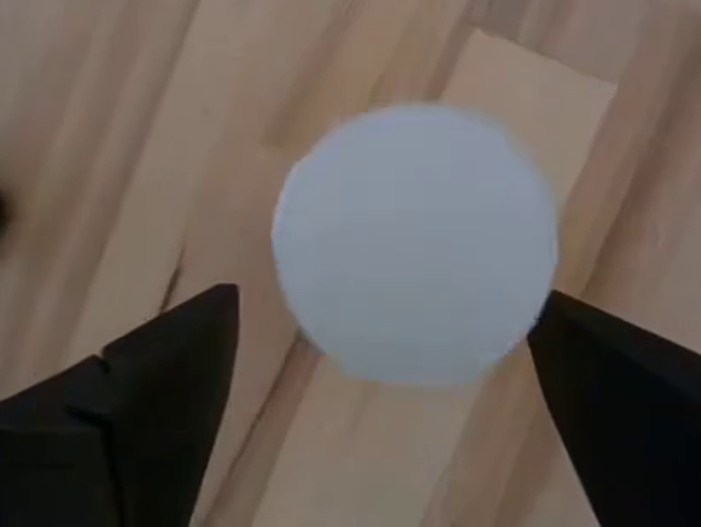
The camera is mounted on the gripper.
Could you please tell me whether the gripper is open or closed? It is open.
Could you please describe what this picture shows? A round, plain white object is seen from above against a light wooden surface, with two black gripper fingers reaching in from the lower corners.
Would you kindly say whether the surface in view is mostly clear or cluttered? The surface is mostly clear.
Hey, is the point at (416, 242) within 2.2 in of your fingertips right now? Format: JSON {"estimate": true}
